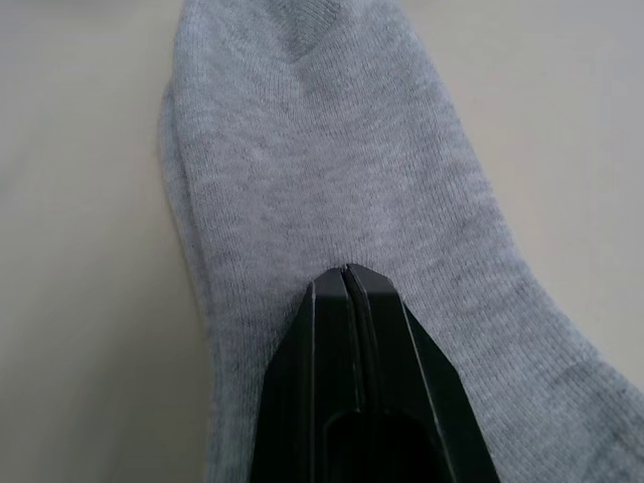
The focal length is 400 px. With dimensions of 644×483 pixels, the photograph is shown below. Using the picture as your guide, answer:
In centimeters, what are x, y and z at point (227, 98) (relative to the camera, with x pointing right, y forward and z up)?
(-2.7, 11.5, 4.1)

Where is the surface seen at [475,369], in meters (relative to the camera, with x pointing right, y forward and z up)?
(0.032, 0.081, -0.027)

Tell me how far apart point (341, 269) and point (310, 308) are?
0.87 inches

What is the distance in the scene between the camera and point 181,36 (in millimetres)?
124

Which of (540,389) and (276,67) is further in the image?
(276,67)

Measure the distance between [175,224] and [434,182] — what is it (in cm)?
6.9

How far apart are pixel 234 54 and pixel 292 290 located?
8.0cm

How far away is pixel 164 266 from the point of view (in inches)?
3.95

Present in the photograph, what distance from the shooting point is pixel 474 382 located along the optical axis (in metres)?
0.080

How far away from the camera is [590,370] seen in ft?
0.246

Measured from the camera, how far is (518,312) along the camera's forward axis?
83 mm

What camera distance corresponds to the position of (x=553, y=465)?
70mm

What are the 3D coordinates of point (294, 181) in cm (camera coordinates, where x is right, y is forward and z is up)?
(-0.7, 10.6, 1.5)

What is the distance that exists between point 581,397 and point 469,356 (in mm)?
21

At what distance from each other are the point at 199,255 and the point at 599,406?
0.089m

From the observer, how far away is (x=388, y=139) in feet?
0.359

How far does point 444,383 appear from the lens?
0.198ft

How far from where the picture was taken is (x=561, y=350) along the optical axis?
0.078 meters

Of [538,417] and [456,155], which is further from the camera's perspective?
[456,155]

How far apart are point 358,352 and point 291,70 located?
0.094 meters

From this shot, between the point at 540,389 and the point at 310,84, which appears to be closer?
the point at 540,389
